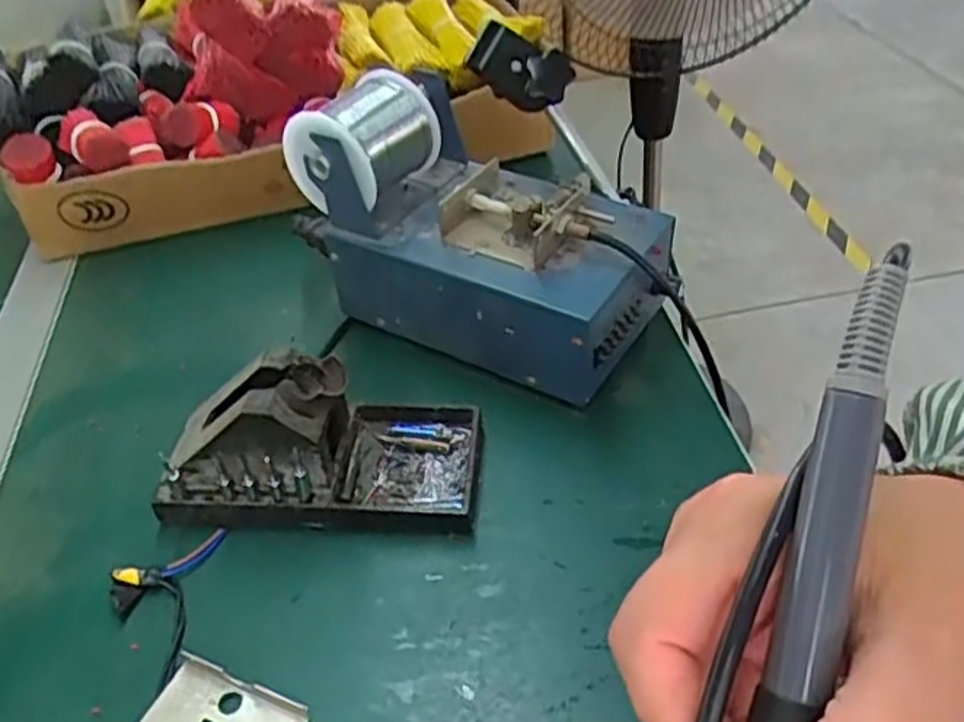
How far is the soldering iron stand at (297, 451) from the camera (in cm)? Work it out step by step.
Edge pixels: (162, 459), (479, 467)
Physical size ≈ 16.1 cm
Size in pixels = sqrt((479 - 162)^2 + (467 - 459)^2) = 317 px
Focal length ≈ 820 px
Depth = focal length * physical size / size in pixels = 820 * 16.1 / 317 = 41.6 cm
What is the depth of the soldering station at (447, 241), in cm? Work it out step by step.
Edge pixels: (288, 123), (639, 336)
Physical size ≈ 24.5 cm
Size in pixels = sqrt((639 - 288)^2 + (336 - 123)^2) = 411 px
Depth = focal length * physical size / size in pixels = 820 * 24.5 / 411 = 48.9 cm
